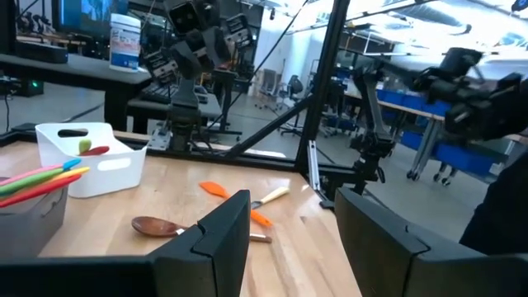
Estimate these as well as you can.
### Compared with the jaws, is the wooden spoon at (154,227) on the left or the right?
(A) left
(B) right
(A) left

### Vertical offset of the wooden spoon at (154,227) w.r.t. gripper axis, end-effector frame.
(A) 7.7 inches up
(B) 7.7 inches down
(B) 7.7 inches down

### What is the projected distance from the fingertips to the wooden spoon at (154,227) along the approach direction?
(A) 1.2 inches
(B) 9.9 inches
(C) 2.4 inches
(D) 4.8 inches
(B) 9.9 inches

